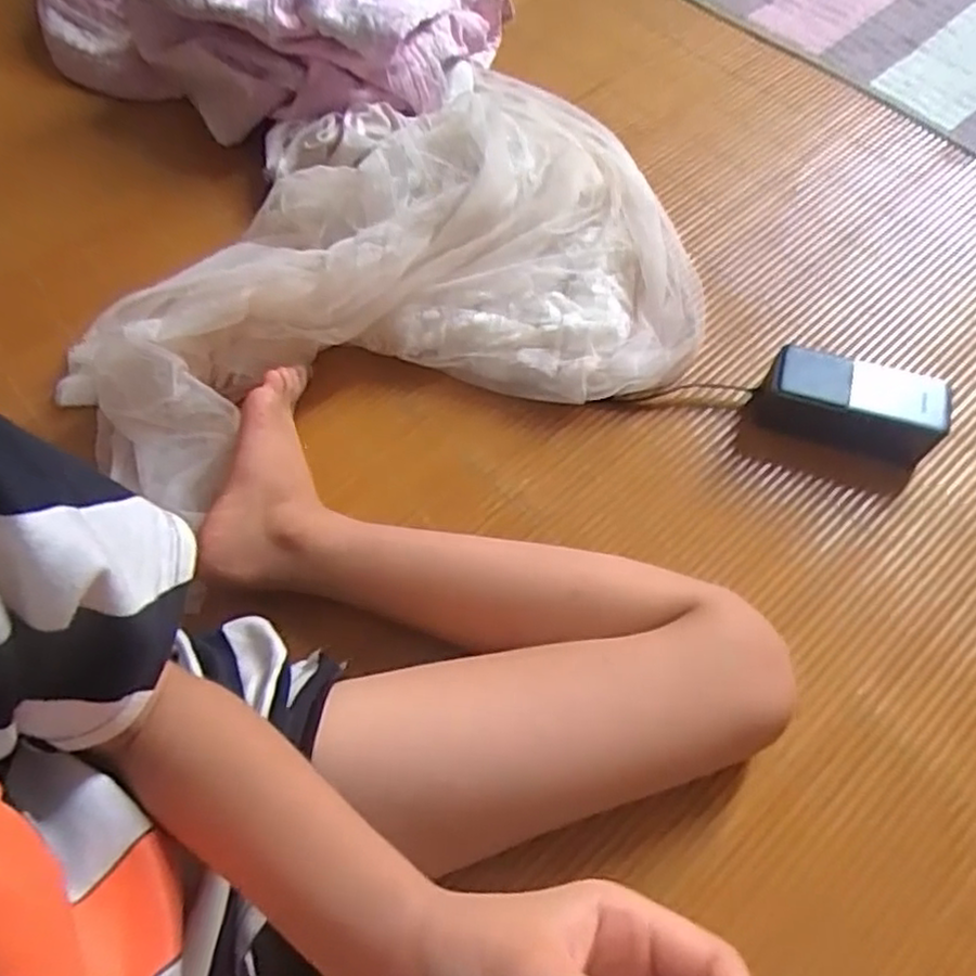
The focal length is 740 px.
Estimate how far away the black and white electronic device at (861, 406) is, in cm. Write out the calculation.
Edge pixels: (763, 378), (948, 431)
Actual span ~ 15.1 cm
Span in pixels = sqrt((948 - 763)**2 + (431 - 378)**2) = 192 px
Depth = focal length * actual span / span in pixels = 740 * 15.1 / 192 = 58.2 cm
